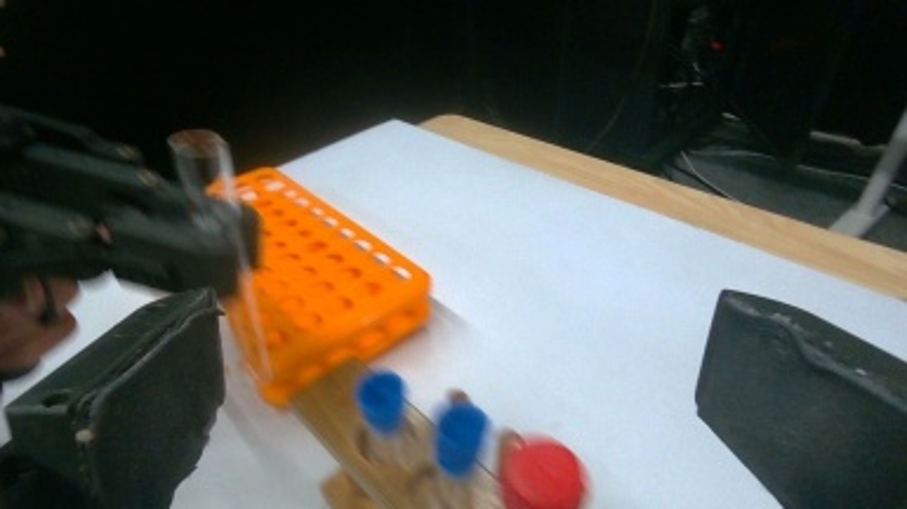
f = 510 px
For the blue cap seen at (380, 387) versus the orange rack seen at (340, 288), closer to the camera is the blue cap.
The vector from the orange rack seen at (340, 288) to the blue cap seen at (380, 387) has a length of 0.17 m.
